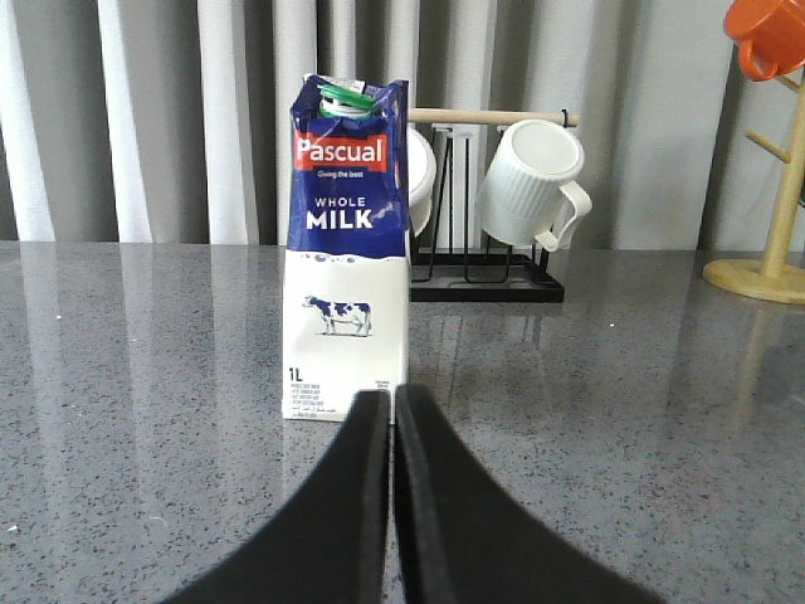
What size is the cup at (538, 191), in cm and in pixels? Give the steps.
Physical span ≈ 11.4 cm
Opposite edges: (515, 245), (565, 129)
Span in the image = √((565 − 515)² + (245 − 129)²) = 126 px
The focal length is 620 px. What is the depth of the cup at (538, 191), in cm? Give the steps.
Depth = focal length × physical span / span in the image = 620 × 11.4 / 126 = 56.1 cm
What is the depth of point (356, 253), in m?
0.332
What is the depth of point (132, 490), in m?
0.310
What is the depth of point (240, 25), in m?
0.690
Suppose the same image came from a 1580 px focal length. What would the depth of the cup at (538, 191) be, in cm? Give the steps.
Depth = focal length × physical span / span in the image = 1580 × 11.4 / 126 = 143.0 cm
